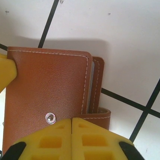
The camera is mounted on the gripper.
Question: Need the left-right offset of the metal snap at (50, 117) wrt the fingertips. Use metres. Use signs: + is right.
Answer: -0.016

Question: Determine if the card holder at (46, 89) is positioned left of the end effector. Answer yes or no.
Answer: yes

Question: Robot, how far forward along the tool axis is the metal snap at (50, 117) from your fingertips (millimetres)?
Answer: 15

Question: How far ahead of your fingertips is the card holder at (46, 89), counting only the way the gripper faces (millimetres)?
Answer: 24

